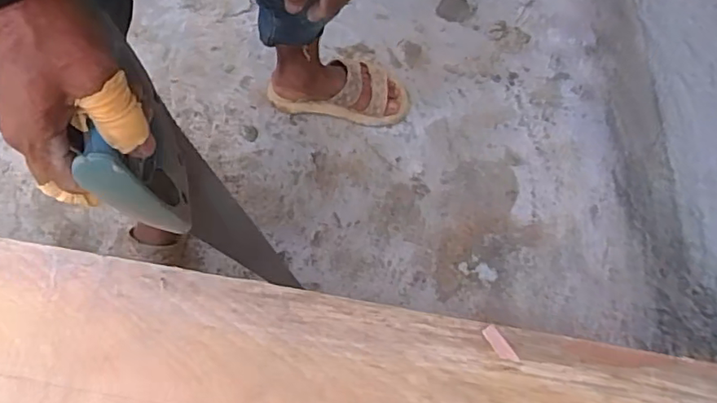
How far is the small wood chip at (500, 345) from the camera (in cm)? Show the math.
Edges: (489, 324), (516, 362)
True size ~ 5.0 cm
Size in the image = sqrt((516 - 489)**2 + (362 - 324)**2) = 47 px
Focal length ~ 570 px
Distance from the camera = focal length * true size / size in the image = 570 * 5.0 / 47 = 60.6 cm
